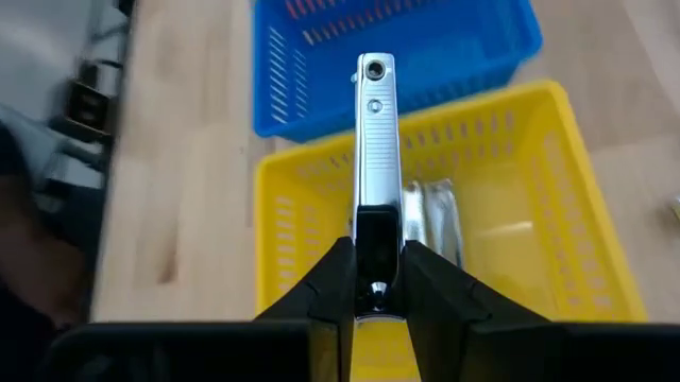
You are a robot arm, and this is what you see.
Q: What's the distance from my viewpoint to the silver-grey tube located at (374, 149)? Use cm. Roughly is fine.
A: The depth is 10cm.
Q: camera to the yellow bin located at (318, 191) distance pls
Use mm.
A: I'd estimate 217mm.
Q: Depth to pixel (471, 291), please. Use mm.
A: 70mm from the camera.
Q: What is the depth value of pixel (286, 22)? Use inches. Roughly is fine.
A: Looks like 9in.
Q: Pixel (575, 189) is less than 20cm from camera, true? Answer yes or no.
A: yes
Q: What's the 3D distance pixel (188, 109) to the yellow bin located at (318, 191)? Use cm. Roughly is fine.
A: Straight line: 17cm.
